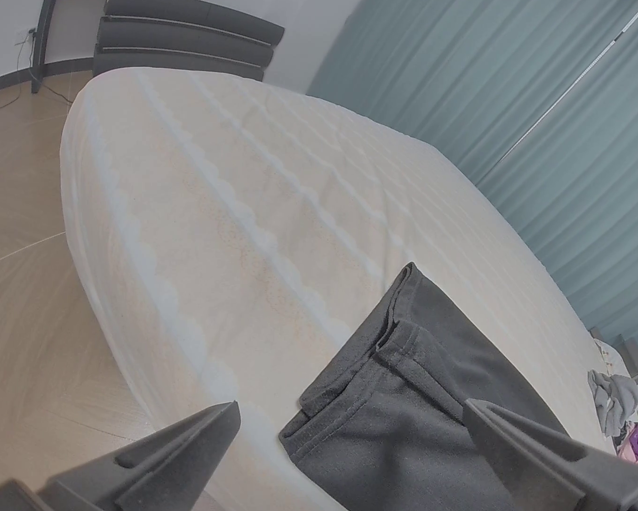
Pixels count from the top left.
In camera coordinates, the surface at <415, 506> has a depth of 9 cm.
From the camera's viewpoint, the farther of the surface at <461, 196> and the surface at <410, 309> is the surface at <461, 196>.
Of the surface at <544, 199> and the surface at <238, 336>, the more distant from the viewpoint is the surface at <544, 199>.
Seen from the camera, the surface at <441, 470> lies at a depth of 10 cm.
